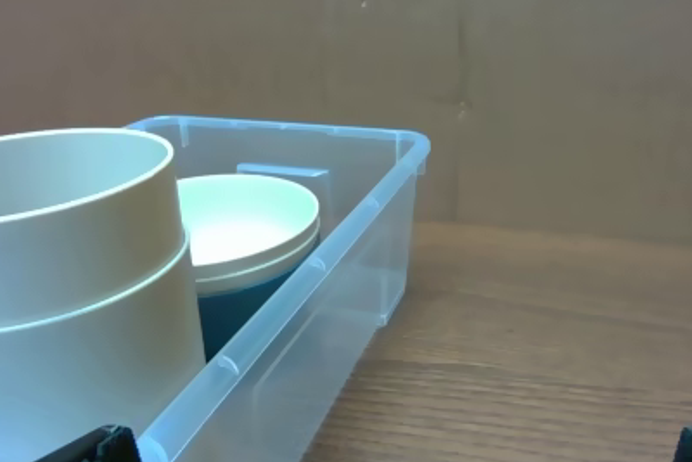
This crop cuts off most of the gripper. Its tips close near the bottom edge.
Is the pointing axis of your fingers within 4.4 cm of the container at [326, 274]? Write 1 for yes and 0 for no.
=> 0
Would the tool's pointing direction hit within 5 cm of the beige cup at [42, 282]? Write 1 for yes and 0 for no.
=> 0
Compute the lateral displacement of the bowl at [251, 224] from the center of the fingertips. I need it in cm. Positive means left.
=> 12.6
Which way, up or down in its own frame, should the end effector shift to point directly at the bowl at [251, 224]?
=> down
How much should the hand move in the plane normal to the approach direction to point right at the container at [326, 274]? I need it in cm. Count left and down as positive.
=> 3.5, 4.8
